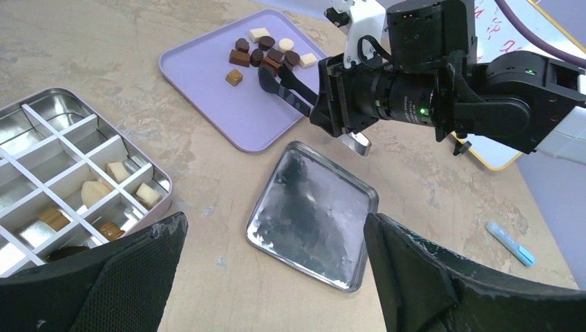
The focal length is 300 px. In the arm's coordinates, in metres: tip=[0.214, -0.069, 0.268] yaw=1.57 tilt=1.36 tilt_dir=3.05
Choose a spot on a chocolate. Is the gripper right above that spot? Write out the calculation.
Chocolate: pixel (239, 57)
Where the gripper would land: (208, 287)
Offset right in the image: about -0.003 m
Offset up in the image: about 0.370 m
Image right, in the arm's axes = (cos(yaw), sin(yaw)) = (cos(1.57), sin(1.57)) = (0.001, 1.000)
Image up, in the arm's axes = (-sin(yaw), cos(yaw)) = (-1.000, 0.001)
Move = offset right * image right + offset up * image up = -0.003 * (0.001, 1.000) + 0.370 * (-1.000, 0.001) = (-0.370, -0.003) m
New position = tip + move = (0.214, -0.069) + (-0.370, -0.003) = (-0.156, -0.072) m
Length of the move = sqrt((-0.370)^2 + (-0.003)^2) = 0.370 m
Lined up (within 0.02 m)? 0.370 >= 0.02, so no
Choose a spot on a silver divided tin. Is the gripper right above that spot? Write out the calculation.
Silver divided tin: pixel (65, 92)
Where the gripper would land: (208, 287)
Offset right in the image: about -0.194 m
Offset up in the image: about 0.187 m
Image right, in the arm's axes = (cos(yaw), sin(yaw)) = (cos(1.57), sin(1.57)) = (0.001, 1.000)
Image up, in the arm's axes = (-sin(yaw), cos(yaw)) = (-1.000, 0.001)
Move = offset right * image right + offset up * image up = -0.194 * (0.001, 1.000) + 0.187 * (-1.000, 0.001) = (-0.187, -0.194) m
New position = tip + move = (0.214, -0.069) + (-0.187, -0.194) = (0.027, -0.263) m
Length of the move = sqrt((-0.187)^2 + (-0.194)^2) = 0.269 m
Lined up (within 0.02 m)? 0.269 >= 0.02, so no
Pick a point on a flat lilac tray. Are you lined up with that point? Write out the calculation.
Flat lilac tray: pixel (208, 104)
Where the gripper would land: (208, 287)
Offset right in the image: about -0.039 m
Offset up in the image: about 0.266 m
Image right, in the arm's axes = (cos(yaw), sin(yaw)) = (cos(1.57), sin(1.57)) = (0.001, 1.000)
Image up, in the arm's axes = (-sin(yaw), cos(yaw)) = (-1.000, 0.001)
Move = offset right * image right + offset up * image up = -0.039 * (0.001, 1.000) + 0.266 * (-1.000, 0.001) = (-0.266, -0.039) m
New position = tip + move = (0.214, -0.069) + (-0.266, -0.039) = (-0.052, -0.108) m
Length of the move = sqrt((-0.266)^2 + (-0.039)^2) = 0.269 m
Lined up (within 0.02 m)? 0.269 >= 0.02, so no
